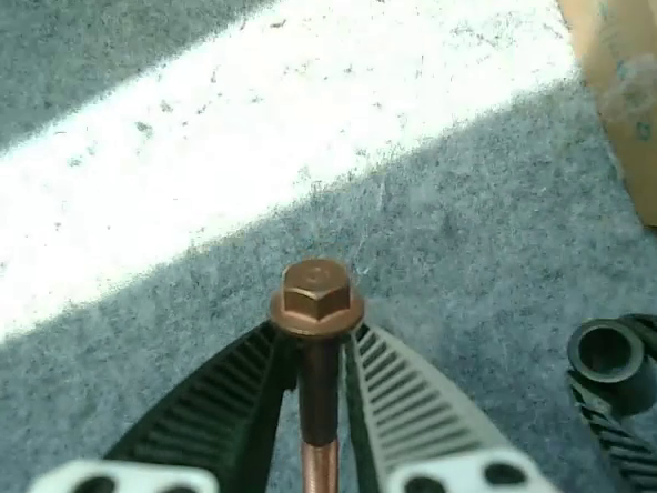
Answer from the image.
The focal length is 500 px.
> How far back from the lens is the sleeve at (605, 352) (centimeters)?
13 centimeters.
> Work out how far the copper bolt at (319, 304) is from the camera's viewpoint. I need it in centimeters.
11 centimeters.
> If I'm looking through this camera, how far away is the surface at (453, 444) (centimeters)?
8 centimeters.
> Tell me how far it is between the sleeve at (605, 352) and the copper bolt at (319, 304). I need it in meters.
0.08 meters.
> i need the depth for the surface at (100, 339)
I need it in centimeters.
22 centimeters.
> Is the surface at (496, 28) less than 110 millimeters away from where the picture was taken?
Nope.
